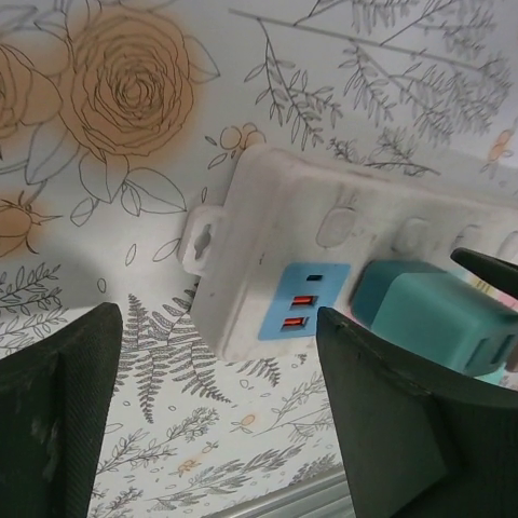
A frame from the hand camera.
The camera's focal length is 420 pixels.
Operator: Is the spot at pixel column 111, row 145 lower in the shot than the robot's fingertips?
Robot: no
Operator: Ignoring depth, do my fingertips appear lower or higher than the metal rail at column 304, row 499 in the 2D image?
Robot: higher
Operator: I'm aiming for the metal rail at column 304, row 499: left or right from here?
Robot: right
